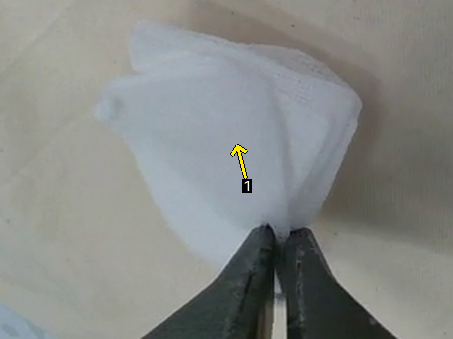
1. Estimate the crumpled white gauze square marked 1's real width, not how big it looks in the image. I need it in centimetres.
6.0 cm.
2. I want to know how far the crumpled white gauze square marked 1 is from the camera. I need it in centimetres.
13.9 cm.
